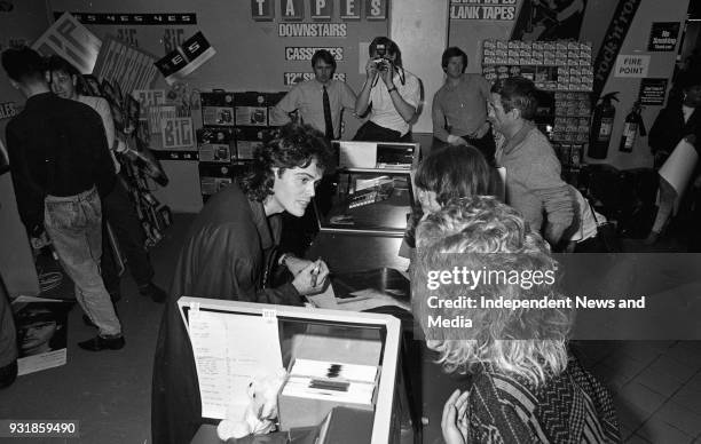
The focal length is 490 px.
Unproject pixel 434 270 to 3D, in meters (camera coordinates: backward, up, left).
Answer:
(-1.14, -0.11, -0.20)

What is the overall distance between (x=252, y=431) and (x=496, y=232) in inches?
31.9

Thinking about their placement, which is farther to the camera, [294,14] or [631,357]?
[294,14]

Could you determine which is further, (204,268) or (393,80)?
(393,80)

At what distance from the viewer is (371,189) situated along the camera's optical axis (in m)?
3.47

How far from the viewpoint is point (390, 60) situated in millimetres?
4301

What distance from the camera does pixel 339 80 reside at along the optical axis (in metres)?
4.84

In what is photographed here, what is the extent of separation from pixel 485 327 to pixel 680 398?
2.57m

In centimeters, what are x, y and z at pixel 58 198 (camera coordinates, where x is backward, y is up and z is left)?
(-294, 14, 175)

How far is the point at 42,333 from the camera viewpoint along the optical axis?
11.4 feet

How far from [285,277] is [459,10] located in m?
3.93

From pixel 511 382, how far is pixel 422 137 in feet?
13.6

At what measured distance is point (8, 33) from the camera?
15.1 feet

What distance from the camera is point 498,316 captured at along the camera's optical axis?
1.08m

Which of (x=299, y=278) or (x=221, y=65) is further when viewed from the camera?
(x=221, y=65)

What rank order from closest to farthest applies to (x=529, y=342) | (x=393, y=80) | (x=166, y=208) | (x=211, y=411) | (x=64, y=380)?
1. (x=529, y=342)
2. (x=211, y=411)
3. (x=64, y=380)
4. (x=393, y=80)
5. (x=166, y=208)

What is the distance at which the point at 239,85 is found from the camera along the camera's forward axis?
5387mm

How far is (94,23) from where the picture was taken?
534 cm

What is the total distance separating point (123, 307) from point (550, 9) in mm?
4921

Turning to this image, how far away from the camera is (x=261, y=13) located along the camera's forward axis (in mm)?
5121

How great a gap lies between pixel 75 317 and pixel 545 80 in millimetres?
4731

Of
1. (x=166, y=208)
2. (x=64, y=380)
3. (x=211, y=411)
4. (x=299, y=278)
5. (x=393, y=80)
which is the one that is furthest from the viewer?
(x=166, y=208)

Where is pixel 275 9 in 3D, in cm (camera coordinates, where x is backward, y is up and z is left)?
(-513, 223, 79)
